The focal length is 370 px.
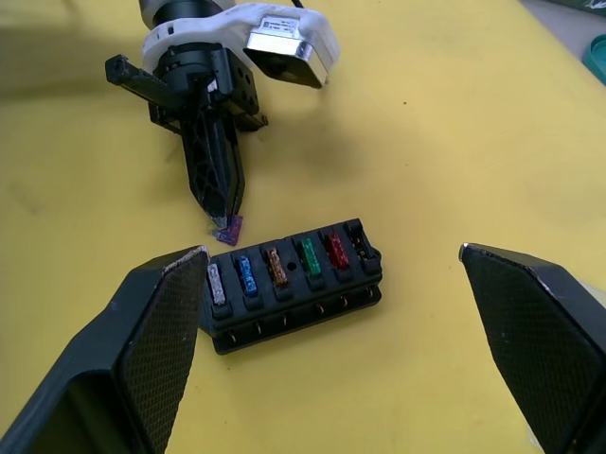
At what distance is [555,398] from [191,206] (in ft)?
0.667

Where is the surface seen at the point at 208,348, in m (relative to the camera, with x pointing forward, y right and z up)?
(0.190, -0.048, -0.064)

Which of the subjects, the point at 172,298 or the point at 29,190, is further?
the point at 29,190

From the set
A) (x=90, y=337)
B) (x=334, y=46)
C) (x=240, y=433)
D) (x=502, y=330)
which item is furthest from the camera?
(x=334, y=46)

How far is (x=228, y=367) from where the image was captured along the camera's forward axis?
0.611 feet

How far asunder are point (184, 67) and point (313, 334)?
16.6cm

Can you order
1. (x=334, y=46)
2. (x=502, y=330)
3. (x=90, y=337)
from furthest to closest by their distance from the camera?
(x=334, y=46)
(x=502, y=330)
(x=90, y=337)

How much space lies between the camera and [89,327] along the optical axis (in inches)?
2.48

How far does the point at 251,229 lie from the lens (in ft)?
0.748

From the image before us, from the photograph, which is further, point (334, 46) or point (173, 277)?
point (334, 46)

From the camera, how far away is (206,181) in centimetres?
21.7

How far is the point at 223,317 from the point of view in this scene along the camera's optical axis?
17.4cm

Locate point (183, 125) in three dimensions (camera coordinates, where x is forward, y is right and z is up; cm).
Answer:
(22.7, -7.3, 6.0)

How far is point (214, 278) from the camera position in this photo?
17.9cm

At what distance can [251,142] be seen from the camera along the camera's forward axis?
26.1cm

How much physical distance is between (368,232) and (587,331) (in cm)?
17.7

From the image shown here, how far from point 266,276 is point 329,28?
14.6 cm

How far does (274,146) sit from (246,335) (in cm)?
13.3

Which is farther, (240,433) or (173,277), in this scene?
(240,433)

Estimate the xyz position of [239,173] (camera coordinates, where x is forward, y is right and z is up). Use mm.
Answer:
(234, -40, 31)

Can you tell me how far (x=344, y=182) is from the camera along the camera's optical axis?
253mm

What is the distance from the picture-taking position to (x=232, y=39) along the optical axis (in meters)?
0.215

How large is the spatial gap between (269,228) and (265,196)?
24 millimetres
